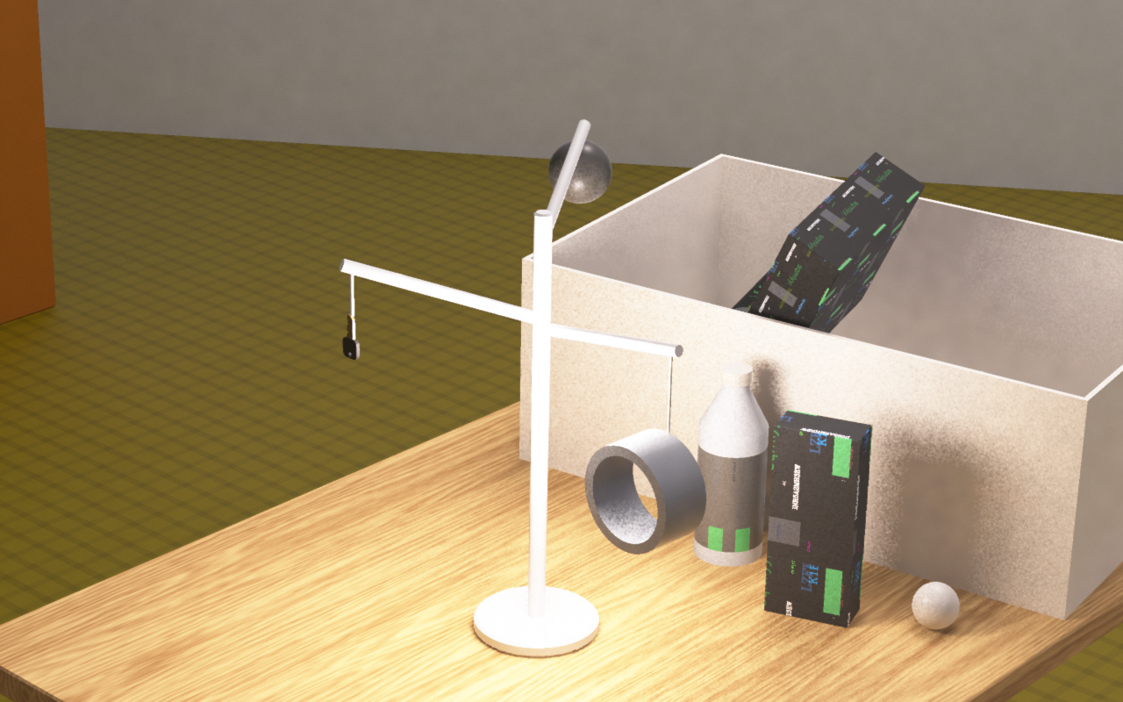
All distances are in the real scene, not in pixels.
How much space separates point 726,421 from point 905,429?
166 millimetres

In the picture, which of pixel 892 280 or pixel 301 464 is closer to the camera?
pixel 892 280

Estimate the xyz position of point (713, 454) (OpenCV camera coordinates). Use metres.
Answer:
(0.142, 0.097, 2.466)

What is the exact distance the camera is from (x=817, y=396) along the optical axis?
2.489 metres

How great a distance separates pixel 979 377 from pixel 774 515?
223 millimetres

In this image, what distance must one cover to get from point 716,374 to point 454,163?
2969mm

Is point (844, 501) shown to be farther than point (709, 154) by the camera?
No

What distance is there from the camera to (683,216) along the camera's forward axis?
113.69 inches

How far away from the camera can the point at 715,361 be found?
8.334 feet

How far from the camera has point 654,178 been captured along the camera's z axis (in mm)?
5399

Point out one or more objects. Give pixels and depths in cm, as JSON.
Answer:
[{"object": "box", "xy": [817, 518], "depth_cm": 236.8}]

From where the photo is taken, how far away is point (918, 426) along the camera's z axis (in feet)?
8.001

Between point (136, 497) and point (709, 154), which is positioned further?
point (709, 154)

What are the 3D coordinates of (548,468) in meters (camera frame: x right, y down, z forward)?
(-0.013, 0.120, 2.696)

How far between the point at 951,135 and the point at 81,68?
1.823m

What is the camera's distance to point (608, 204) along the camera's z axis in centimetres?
525.3

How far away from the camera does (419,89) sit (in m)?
5.482

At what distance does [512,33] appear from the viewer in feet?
17.742
